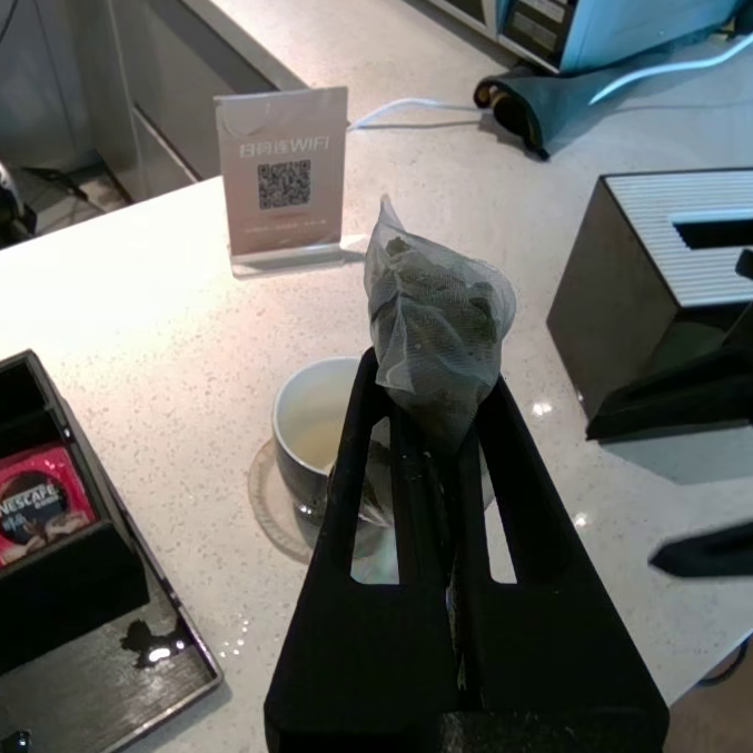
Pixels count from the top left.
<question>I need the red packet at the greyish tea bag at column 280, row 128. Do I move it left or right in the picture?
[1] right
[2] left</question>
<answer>[1]</answer>
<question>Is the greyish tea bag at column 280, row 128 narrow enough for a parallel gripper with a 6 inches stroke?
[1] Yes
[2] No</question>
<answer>[1]</answer>
